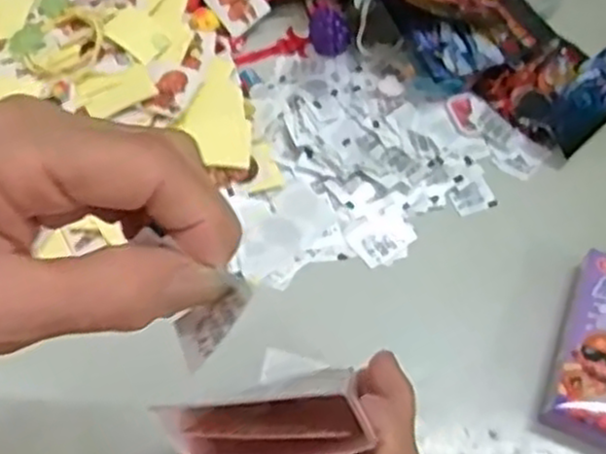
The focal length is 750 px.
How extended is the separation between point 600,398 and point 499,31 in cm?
22.4

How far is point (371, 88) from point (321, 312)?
0.143m

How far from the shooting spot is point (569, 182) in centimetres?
44.3

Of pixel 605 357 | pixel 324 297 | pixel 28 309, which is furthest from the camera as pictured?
pixel 324 297

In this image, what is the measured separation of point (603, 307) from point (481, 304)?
59 mm

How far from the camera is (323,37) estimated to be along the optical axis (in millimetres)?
463

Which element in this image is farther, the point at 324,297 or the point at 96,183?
the point at 324,297

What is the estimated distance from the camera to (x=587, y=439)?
1.206 ft

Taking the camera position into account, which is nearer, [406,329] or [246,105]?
[406,329]

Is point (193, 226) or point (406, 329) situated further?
point (406, 329)

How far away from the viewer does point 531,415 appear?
382mm

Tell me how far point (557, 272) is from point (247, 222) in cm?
17.0

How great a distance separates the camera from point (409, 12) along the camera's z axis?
443mm

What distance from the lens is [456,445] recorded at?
37.6 cm

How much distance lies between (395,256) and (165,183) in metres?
0.246

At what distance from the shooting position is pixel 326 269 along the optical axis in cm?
41.4

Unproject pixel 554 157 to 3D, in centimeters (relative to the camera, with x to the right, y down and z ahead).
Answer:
(14.7, -4.1, 44.9)

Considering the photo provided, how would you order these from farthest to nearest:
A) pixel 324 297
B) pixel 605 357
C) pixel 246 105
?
pixel 246 105
pixel 324 297
pixel 605 357

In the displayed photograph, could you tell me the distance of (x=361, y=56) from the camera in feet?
1.539

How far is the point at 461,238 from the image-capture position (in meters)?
0.425

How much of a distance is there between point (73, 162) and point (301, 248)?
242 millimetres

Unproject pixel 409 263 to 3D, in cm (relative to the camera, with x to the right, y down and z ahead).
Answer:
(5.8, 2.0, 41.7)

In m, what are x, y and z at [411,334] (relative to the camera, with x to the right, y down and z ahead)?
(0.056, 0.056, 0.401)
